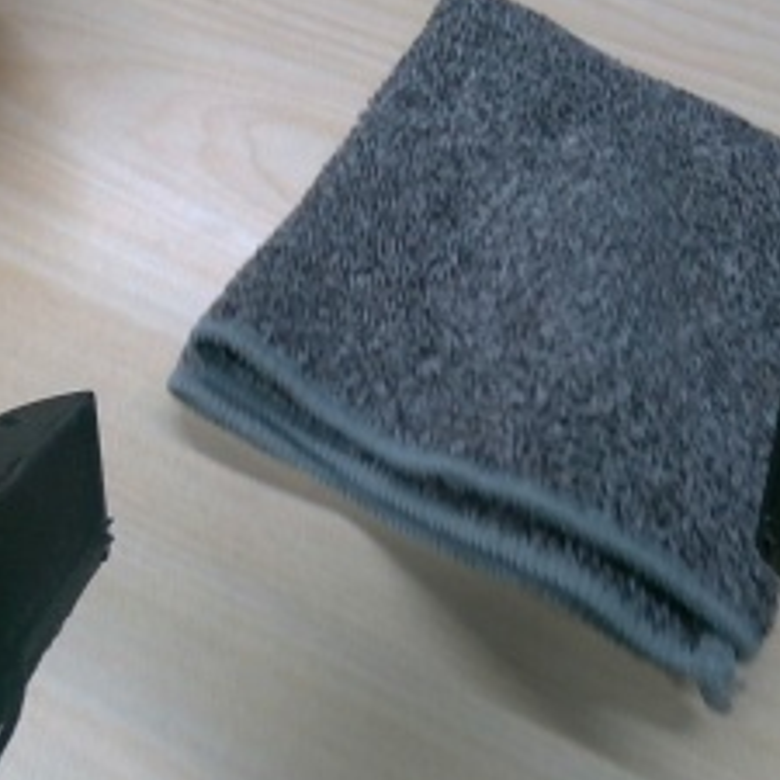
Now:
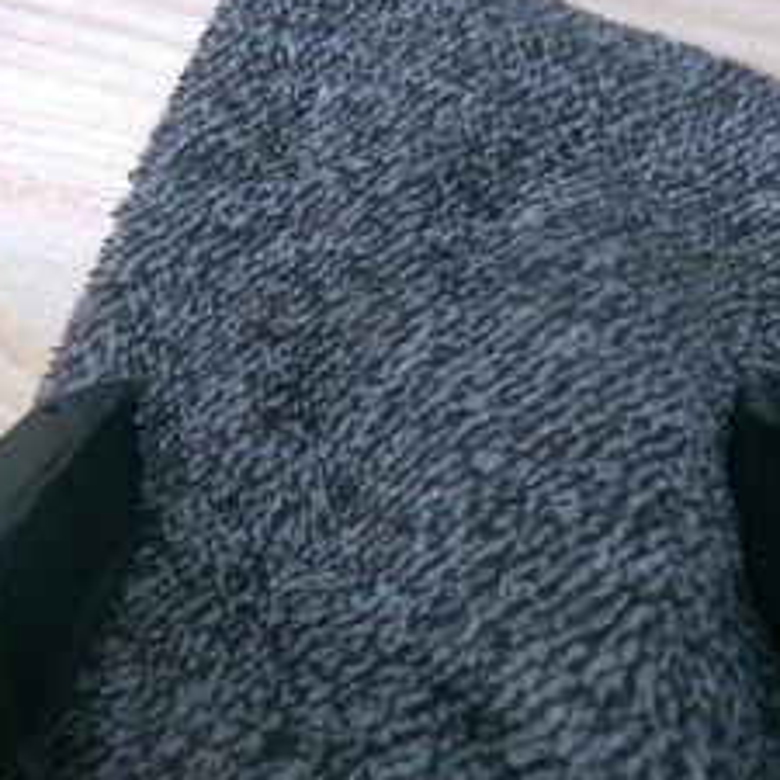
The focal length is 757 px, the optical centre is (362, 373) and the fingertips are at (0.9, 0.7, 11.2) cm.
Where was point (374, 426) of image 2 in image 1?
[484, 226]
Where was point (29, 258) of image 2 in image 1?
[293, 149]
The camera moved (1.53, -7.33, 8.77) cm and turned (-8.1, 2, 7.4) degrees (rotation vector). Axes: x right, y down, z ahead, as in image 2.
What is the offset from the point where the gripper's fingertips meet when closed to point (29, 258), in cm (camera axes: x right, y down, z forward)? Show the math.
Same point in image 1: (293, 149)
Lens distortion: small
Corrected for the turn = (293, 149) rotated by (8.1, -2, -7.4) degrees = (225, 39)
Parallax in y = 39 - 258 = -219 px
Pixels from centre = 39 - 373 = -334 px
Depth = (focal length * move down - pixels from centre * move ahead) / parallax = (757 * (-7.33) - (-334) * 8.77) / (-219) = (-5548.81 - (-2929.18)) / (-219) = -2619.63 / (-219) = 12.0 cm
Right of the camera = (x - centre x) * depth / focal length = (29 - 362) * 12.0 / 757 = -5.3 cm
Down from the camera = (y - centre y) * depth / focal length = (258 - 373) * 12.0 / 757 = -1.8 cm
Offset = (right, down, depth) - fingertips = (-5.3, -1.8, 12.0) - (0.9, 0.7, 11.2) = (-6.2, -2.5, 0.8) cm
Would the fingertips close on that exact spot? no
